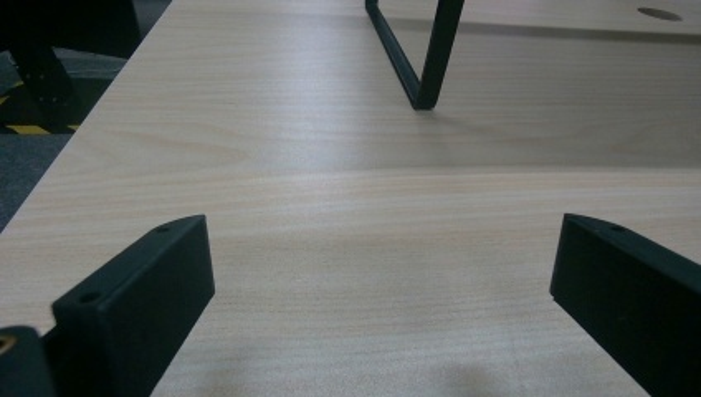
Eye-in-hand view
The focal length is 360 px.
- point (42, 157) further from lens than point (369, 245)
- yes
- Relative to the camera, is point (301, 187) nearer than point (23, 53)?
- yes
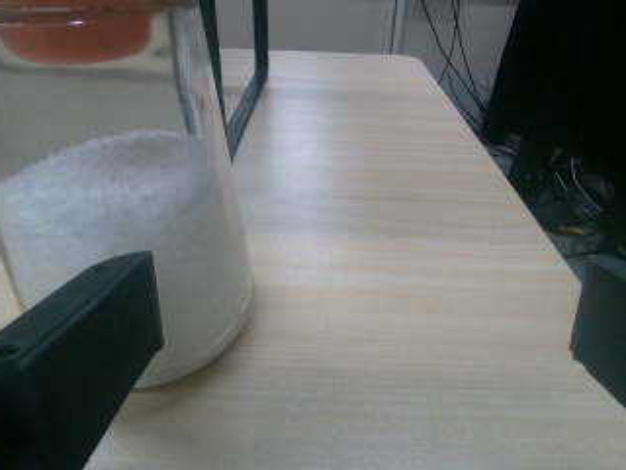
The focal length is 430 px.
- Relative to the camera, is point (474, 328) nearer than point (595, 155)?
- yes
